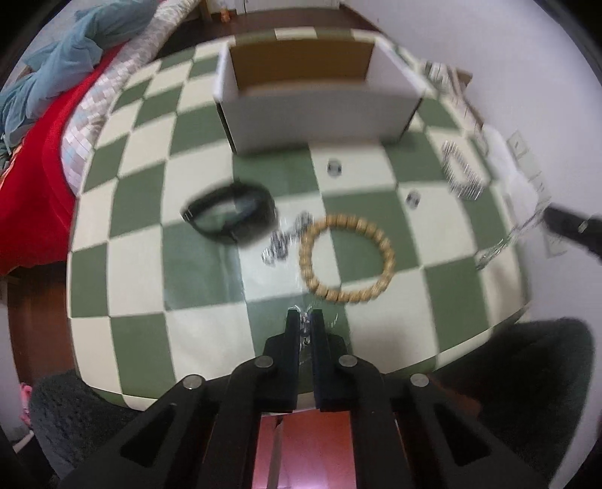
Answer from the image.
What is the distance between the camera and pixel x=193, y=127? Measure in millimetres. approximately 217 mm
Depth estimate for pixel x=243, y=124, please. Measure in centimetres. approximately 17.2 cm
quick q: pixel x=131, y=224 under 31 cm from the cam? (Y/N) Y
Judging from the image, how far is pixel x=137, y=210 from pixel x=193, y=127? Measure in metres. approximately 0.114 m
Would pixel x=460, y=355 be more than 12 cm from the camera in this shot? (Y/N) Y
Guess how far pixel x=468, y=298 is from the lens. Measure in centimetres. approximately 18.2 cm
